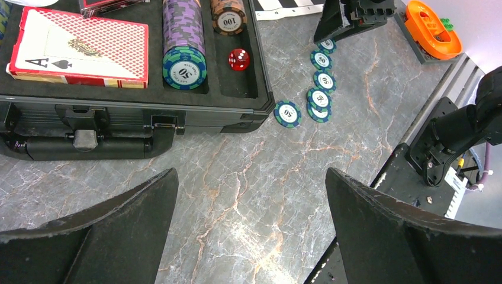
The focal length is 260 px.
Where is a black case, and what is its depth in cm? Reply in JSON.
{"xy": [137, 118], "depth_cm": 21.9}
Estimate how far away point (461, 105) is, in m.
0.511
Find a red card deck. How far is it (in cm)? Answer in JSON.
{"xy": [76, 50], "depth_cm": 20.0}
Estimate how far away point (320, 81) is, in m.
0.383
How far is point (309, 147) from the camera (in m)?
0.337
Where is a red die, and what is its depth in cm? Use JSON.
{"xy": [239, 59], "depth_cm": 27.7}
